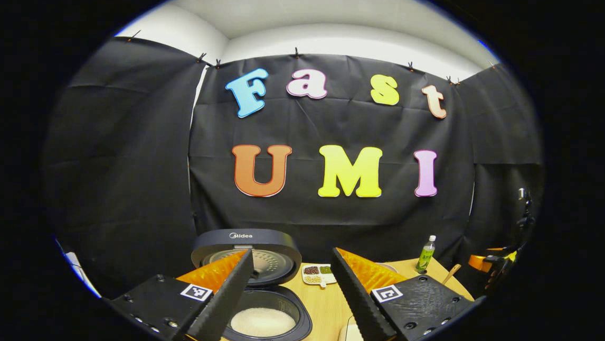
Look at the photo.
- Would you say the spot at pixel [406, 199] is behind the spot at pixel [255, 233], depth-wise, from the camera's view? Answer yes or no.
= Yes
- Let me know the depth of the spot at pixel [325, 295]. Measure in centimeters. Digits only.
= 43.2
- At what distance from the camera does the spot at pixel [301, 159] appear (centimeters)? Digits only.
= 86.1
